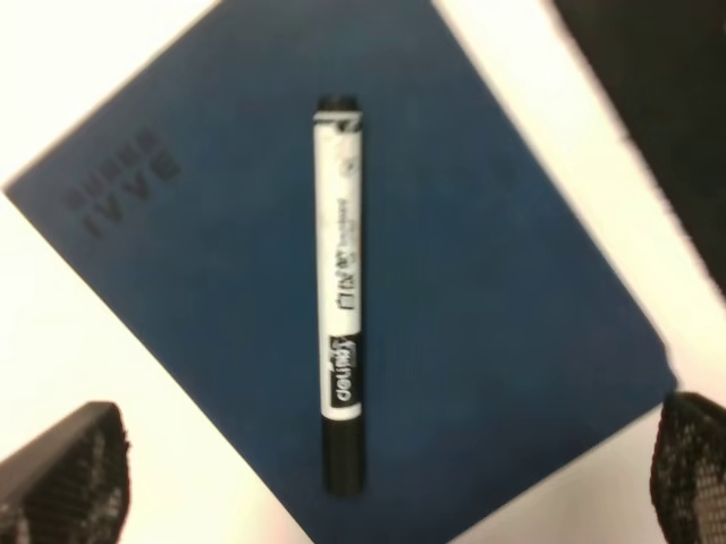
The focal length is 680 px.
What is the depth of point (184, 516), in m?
0.297
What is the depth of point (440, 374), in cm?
26.4
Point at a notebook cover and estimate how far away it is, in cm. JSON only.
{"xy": [513, 354], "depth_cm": 26.1}
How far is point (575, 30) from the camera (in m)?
0.239
